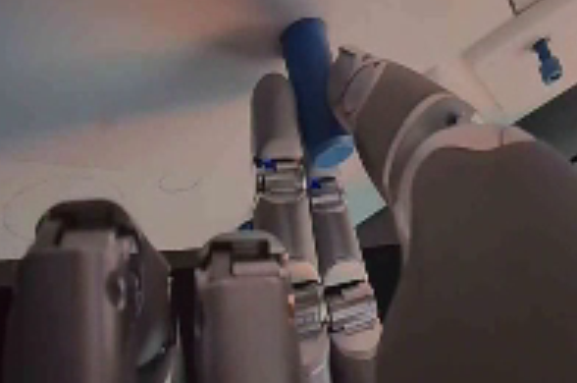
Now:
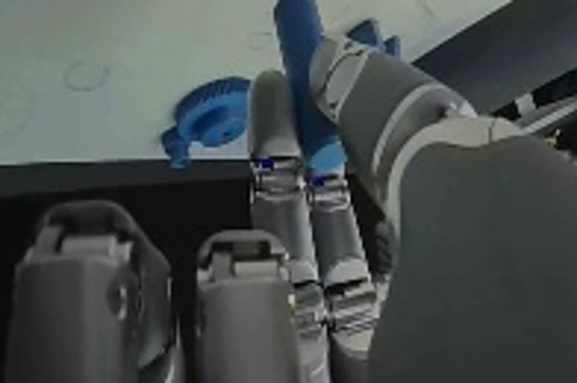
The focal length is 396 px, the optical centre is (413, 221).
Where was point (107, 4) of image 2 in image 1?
[210, 120]
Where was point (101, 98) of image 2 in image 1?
[189, 200]
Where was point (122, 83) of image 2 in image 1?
[211, 187]
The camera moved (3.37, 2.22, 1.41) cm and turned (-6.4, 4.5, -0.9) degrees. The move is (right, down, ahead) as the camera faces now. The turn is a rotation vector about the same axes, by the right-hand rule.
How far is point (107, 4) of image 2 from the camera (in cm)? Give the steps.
Match in image 1: (210, 120)
Lens distortion: too large to triangulate
Depth ≈ 13.5 cm
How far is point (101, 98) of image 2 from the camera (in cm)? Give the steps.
Match in image 1: (189, 200)
Lens distortion: too large to triangulate
Depth ≈ 18.5 cm
